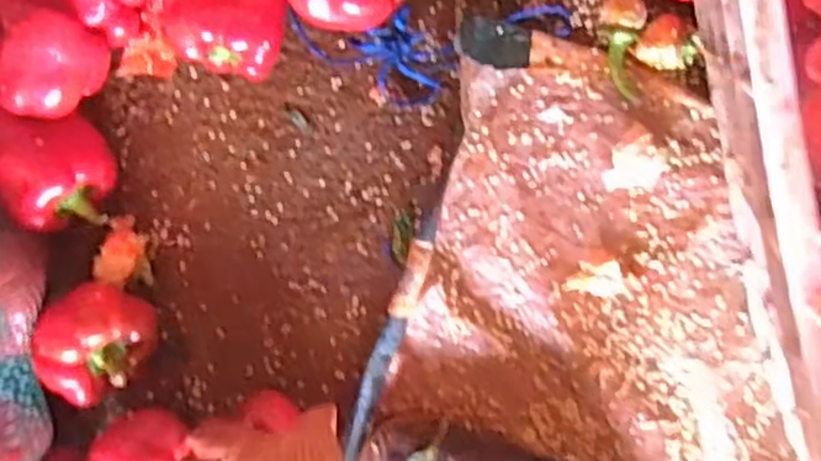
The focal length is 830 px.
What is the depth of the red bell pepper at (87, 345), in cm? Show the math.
Opposite edges: (30, 340), (159, 340)
True span ≈ 10.8 cm
Apparent span = 159 − 30 = 129 px
Distance = focal length × true span ÷ apparent span = 830 × 10.8 ÷ 129 = 69.5 cm
